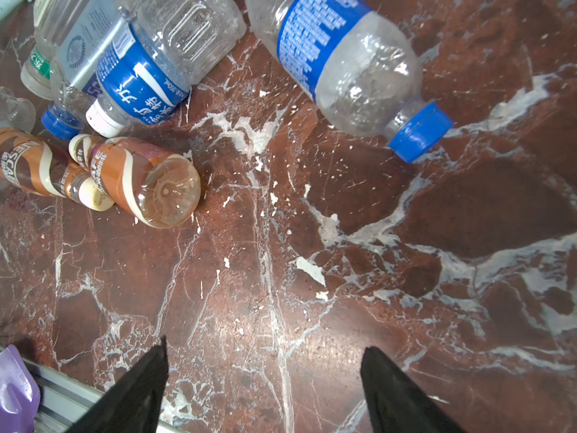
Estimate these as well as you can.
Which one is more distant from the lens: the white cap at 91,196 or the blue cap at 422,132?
the white cap
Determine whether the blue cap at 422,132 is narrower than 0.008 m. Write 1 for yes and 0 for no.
0
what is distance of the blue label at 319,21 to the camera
0.142 m
